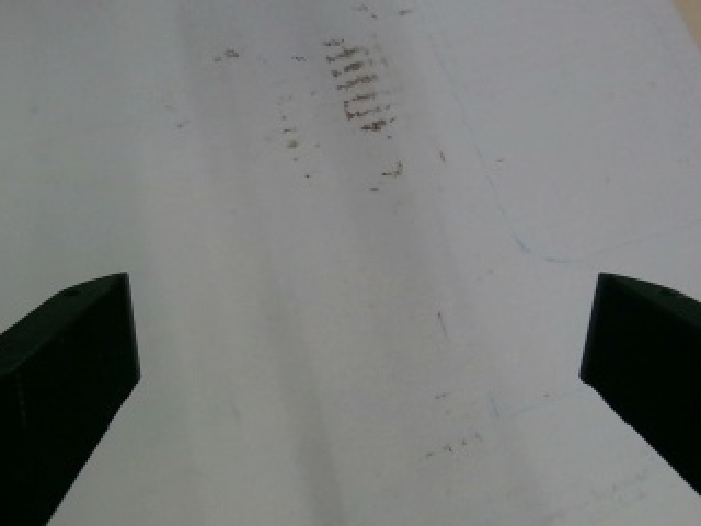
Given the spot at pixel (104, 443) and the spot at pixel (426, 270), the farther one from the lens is the spot at pixel (426, 270).
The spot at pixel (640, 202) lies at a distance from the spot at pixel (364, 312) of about 20.4 cm.
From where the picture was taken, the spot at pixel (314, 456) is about 24.9 cm away.
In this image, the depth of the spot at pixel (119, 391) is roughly 8.6 cm.
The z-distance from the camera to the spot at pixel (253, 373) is 25.5 cm.
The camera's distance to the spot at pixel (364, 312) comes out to 27.5 cm.
